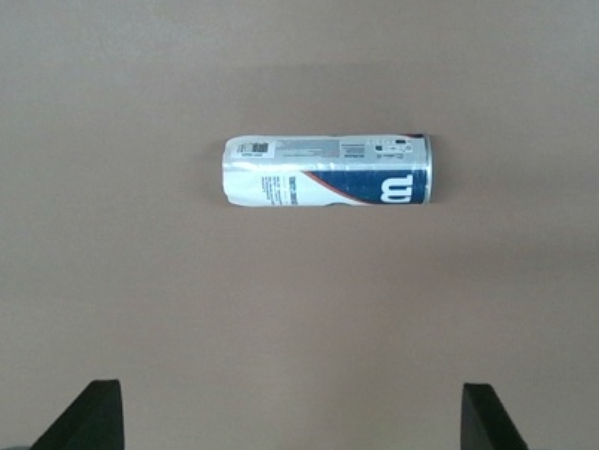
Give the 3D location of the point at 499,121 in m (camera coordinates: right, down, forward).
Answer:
(0.223, -0.115, 0.626)

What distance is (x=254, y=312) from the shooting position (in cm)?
69.7

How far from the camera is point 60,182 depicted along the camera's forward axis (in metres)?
0.675

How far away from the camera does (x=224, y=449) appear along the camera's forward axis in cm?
74.3

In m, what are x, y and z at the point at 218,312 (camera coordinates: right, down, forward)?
(-0.096, 0.103, 0.700)

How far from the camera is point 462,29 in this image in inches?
23.84

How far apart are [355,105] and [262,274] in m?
0.224

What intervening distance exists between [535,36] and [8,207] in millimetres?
627

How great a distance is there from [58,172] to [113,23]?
0.593 ft

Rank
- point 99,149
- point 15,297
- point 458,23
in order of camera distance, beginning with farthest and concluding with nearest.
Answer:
point 15,297 → point 99,149 → point 458,23

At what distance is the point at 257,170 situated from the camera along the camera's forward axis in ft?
1.890

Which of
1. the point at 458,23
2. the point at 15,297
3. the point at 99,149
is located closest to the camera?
the point at 458,23

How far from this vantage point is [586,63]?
60.5 centimetres

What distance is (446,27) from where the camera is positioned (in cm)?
60.7

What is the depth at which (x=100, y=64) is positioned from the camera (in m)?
0.640

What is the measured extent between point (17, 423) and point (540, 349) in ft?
2.150

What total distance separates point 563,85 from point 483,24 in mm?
112

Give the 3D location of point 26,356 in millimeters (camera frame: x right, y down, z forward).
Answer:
(-335, 161, 730)

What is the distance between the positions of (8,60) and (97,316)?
311 millimetres

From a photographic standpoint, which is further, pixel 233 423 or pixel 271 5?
pixel 233 423

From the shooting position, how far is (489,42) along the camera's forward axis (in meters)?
0.607

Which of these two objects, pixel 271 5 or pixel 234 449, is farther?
pixel 234 449
